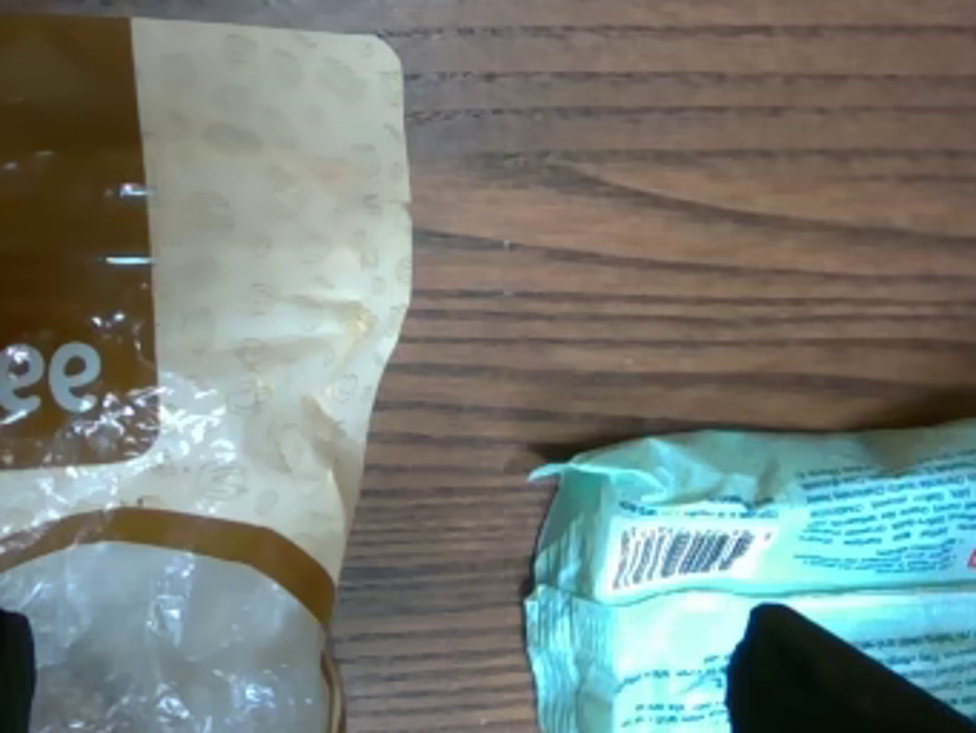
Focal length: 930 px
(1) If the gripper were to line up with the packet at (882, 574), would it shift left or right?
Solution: right
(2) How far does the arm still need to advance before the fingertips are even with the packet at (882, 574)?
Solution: roughly 2 inches
